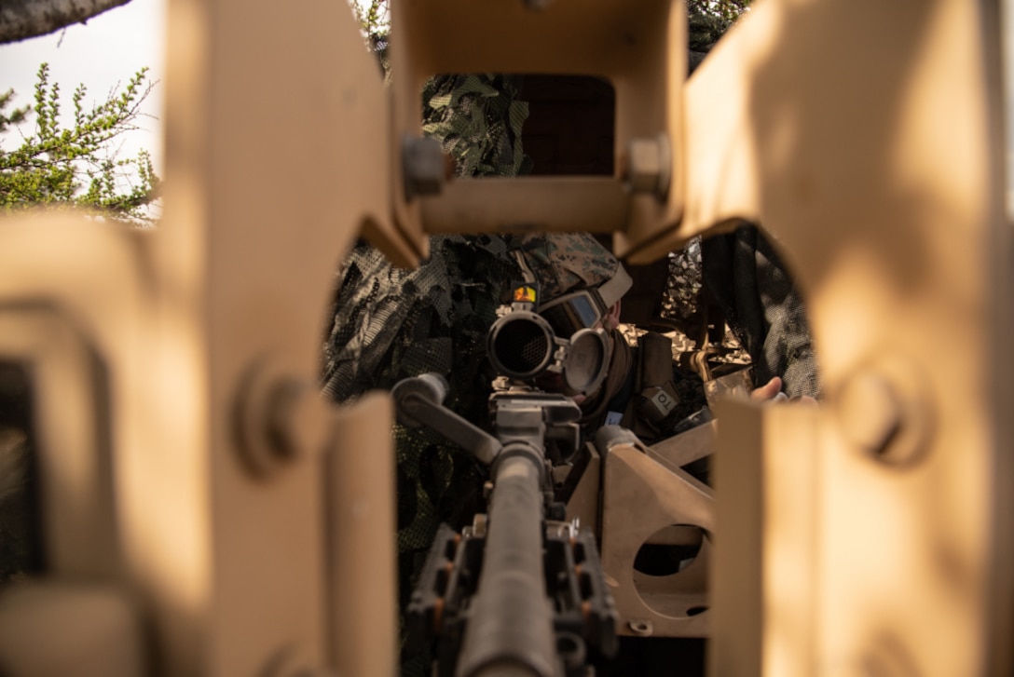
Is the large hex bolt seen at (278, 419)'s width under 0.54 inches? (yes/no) No.
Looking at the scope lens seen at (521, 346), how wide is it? 2.1 inches.
